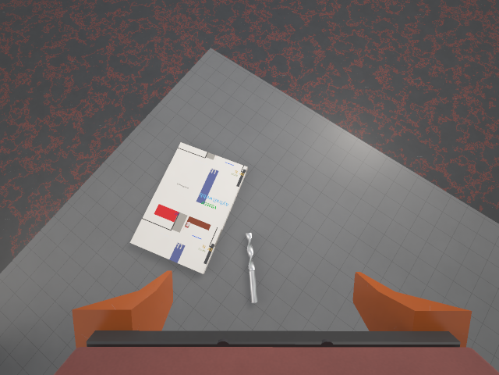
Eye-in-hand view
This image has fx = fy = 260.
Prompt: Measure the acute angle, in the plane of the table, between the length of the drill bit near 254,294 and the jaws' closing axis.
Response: 85 degrees

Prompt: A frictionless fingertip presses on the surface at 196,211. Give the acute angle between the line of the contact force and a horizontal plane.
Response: 90 degrees

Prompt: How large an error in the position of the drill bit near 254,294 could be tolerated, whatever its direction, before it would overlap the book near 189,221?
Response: 40 mm

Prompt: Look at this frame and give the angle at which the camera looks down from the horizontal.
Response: 74 degrees

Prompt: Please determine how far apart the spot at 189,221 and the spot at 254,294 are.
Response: 161 mm

